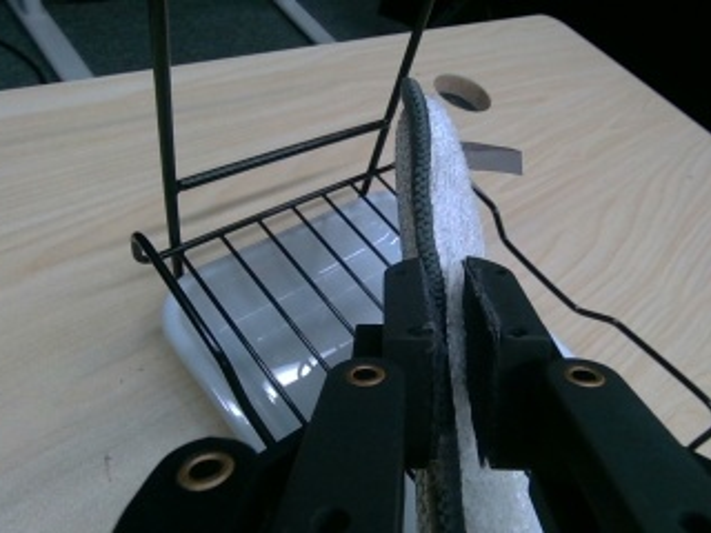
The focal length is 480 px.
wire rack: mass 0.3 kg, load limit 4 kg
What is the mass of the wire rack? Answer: The wire rack has a mass of 0.3 kg.
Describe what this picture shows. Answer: A black gripper holds a light grey, fuzzy item with a dark edge near a black wire rack and a shiny white tray on a wooden table.
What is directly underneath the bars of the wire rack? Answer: A shiny white tray is under the bars.
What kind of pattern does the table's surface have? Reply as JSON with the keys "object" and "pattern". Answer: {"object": "table", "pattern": "wood grain"}
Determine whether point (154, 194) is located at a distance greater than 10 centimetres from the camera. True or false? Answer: True.
